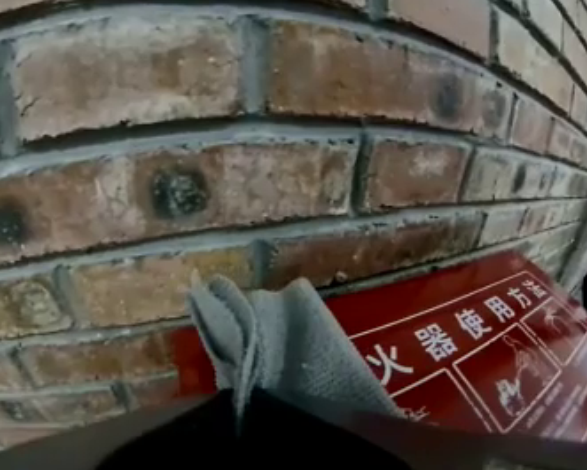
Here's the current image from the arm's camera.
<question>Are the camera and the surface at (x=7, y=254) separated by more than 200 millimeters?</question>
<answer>no</answer>
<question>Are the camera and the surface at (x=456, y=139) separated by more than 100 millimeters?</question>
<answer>yes</answer>
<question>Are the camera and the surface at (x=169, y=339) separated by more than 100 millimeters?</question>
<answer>yes</answer>
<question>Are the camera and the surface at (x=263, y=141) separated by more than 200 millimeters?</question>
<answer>no</answer>
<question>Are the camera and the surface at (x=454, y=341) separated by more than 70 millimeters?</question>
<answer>yes</answer>
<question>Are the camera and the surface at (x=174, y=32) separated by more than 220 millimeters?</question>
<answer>no</answer>
